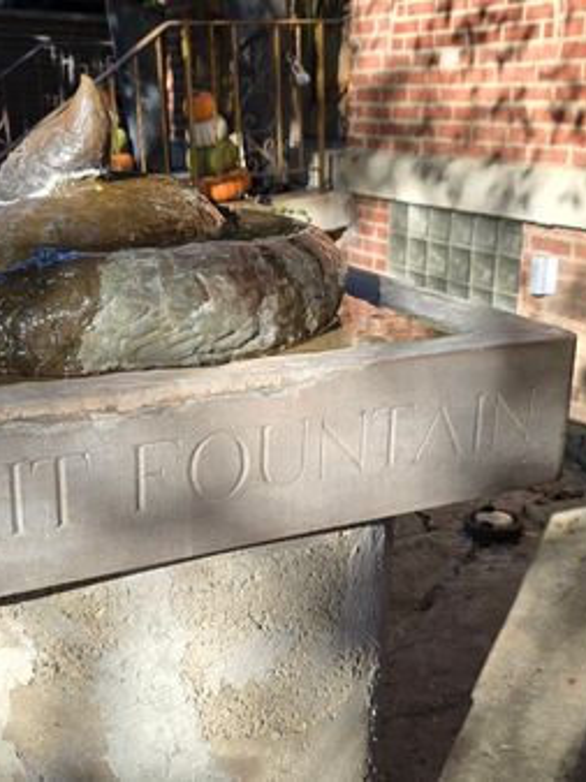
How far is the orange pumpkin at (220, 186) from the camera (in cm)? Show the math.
Edge pixels: (197, 187), (250, 175)
Real size ~ 32.9 cm
Apparent size = sqrt((250 - 197)**2 + (187 - 175)**2) = 54 px
Focal length ~ 990 px
Depth = focal length * real size / apparent size = 990 * 32.9 / 54 = 603.2 cm
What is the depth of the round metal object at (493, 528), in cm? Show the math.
Edge pixels: (464, 528), (522, 523)
Real size ~ 22.6 cm
Apparent size = sqrt((522 - 464)**2 + (528 - 523)**2) = 58 px
Depth = focal length * real size / apparent size = 990 * 22.6 / 58 = 385.8 cm
